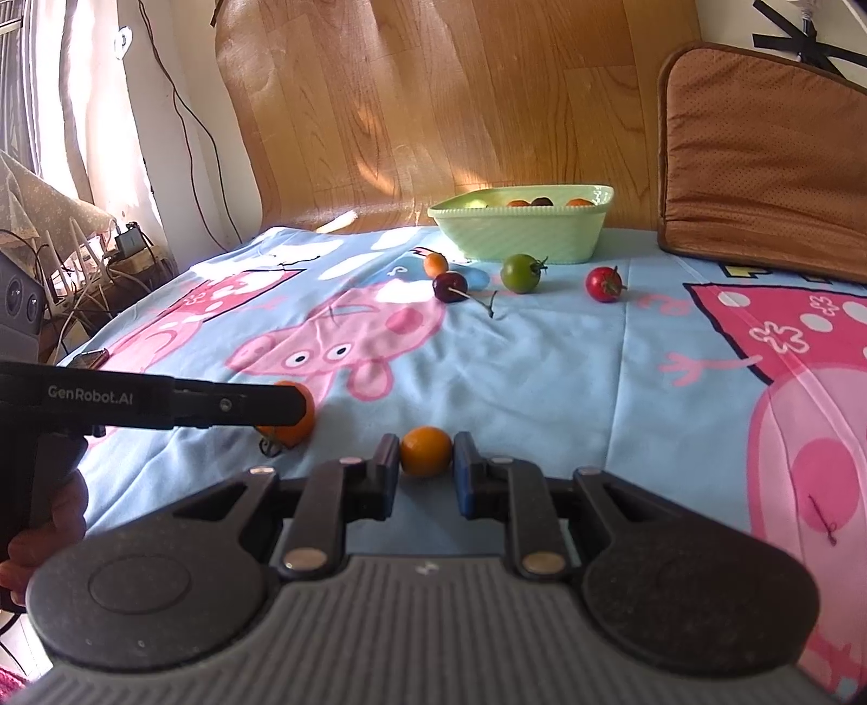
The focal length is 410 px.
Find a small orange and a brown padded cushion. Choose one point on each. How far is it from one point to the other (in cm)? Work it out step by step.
Small orange: at (426, 449), depth ≈ 13.9 cm
Brown padded cushion: at (736, 162), depth ≈ 32.6 cm
Gap in the image plane ≈ 44.0 cm
Depth gap = 32.6 - 13.9 = 18.7 cm
Distance = √(gap in the image plane² + depth gap²) = √(44.0² + 18.7²) = 47.8 cm
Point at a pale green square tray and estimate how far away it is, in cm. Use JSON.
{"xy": [489, 231], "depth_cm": 34.5}
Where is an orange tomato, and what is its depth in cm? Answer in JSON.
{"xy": [296, 434], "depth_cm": 18.7}
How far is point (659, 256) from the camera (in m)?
0.321
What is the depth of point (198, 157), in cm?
70.7
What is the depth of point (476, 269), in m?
0.354
